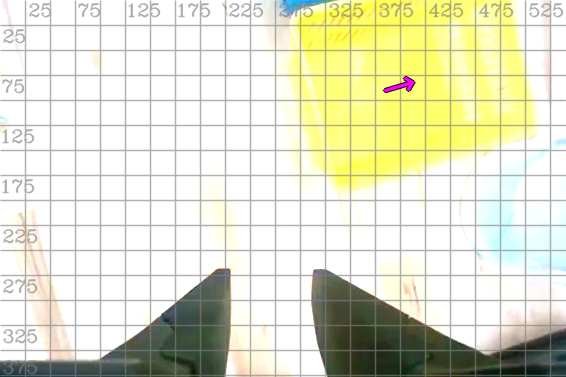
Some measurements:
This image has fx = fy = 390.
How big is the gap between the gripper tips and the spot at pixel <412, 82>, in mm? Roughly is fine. 267 millimetres
